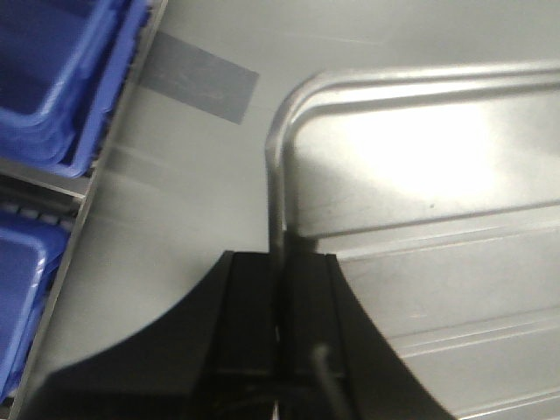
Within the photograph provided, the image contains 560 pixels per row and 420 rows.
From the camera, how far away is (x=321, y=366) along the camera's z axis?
0.071m

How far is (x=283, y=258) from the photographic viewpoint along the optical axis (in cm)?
10.8

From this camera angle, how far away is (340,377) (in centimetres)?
6.7

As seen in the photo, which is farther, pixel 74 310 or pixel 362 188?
pixel 74 310

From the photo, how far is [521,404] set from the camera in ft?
0.593

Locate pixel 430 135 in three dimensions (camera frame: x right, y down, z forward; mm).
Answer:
(53, -18, 142)

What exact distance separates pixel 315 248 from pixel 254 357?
2.26 inches

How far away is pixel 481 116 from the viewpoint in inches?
5.65

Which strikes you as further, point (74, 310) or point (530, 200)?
point (74, 310)

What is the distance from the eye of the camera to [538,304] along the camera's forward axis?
0.550ft

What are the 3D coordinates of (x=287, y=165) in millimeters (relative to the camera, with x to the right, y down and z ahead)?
(5, -8, 132)

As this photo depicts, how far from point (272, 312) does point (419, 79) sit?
3.46 inches

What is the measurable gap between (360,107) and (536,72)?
0.060m

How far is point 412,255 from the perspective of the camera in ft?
0.502

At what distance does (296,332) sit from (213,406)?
0.061 feet

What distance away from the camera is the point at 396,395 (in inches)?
2.40

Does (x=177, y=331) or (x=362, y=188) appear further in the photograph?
(x=362, y=188)
